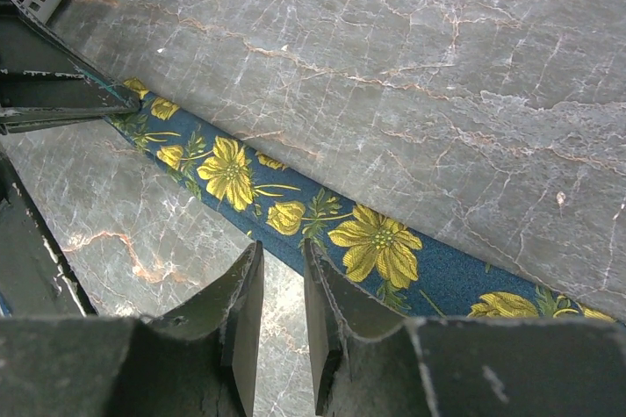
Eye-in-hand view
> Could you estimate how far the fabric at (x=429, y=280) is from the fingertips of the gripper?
~66mm.
